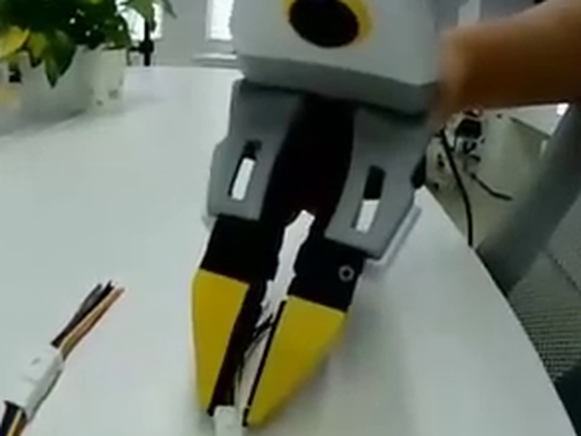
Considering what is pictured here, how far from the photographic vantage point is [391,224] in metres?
0.146

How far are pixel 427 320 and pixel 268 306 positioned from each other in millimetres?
92

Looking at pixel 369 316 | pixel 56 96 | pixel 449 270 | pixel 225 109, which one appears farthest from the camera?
pixel 225 109

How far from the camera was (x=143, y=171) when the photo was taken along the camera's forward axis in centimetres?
39.0

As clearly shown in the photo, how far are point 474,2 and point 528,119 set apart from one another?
1841 mm

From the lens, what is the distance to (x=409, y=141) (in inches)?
6.06

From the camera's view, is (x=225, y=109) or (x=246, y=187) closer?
(x=246, y=187)

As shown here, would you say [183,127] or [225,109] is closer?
[183,127]

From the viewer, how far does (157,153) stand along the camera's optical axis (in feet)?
1.475

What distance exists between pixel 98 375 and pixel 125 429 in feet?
0.106

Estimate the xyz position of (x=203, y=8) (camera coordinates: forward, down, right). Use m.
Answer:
(4.864, -2.755, -1.014)

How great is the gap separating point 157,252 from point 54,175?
19.8cm

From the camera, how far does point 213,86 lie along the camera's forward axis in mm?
1086

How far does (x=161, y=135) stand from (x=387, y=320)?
409 mm

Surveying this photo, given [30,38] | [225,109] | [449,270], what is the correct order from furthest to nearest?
[225,109] > [30,38] > [449,270]

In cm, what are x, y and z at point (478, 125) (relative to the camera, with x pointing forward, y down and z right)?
(371.3, -94.4, 183.2)

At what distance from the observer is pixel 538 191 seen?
11.43 inches

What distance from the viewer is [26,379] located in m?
0.131

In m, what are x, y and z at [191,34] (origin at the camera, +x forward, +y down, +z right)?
(4.951, -2.418, -1.184)

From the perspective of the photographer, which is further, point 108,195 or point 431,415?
point 108,195

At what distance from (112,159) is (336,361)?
0.345 metres

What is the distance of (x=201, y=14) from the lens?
4.889 metres

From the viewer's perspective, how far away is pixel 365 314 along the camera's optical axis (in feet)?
0.730
